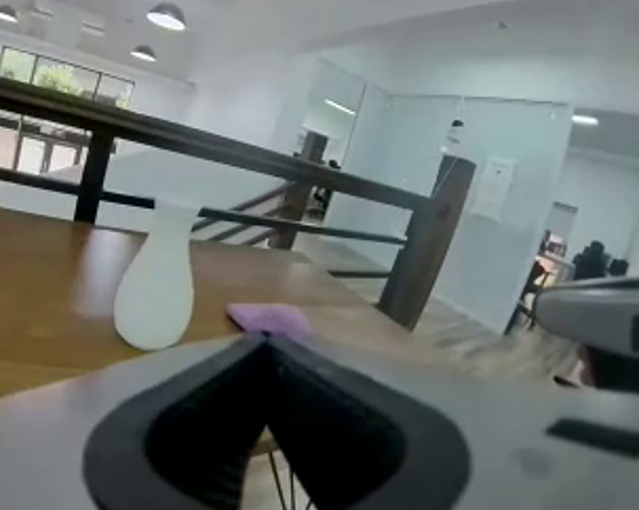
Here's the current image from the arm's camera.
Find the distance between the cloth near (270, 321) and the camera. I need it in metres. 0.547 m
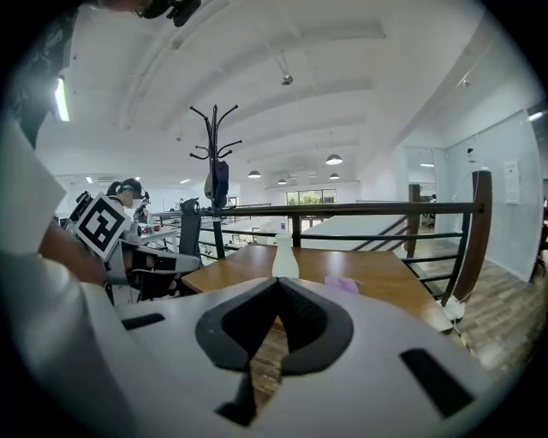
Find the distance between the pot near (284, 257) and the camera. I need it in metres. 0.430 m
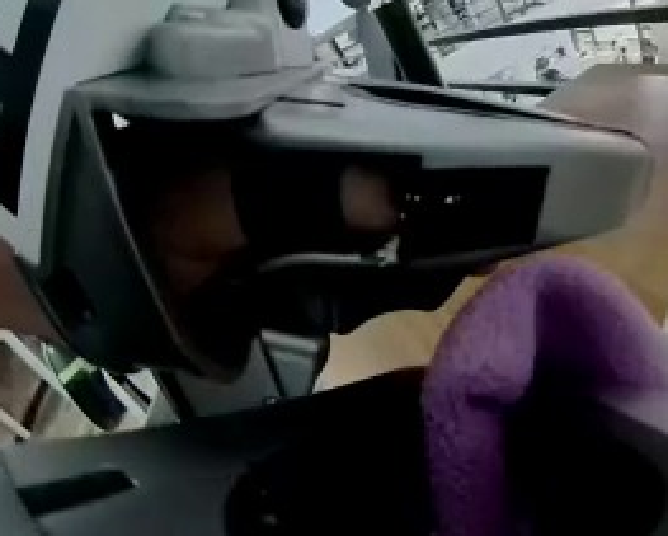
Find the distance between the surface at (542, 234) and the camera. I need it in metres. 0.080 m
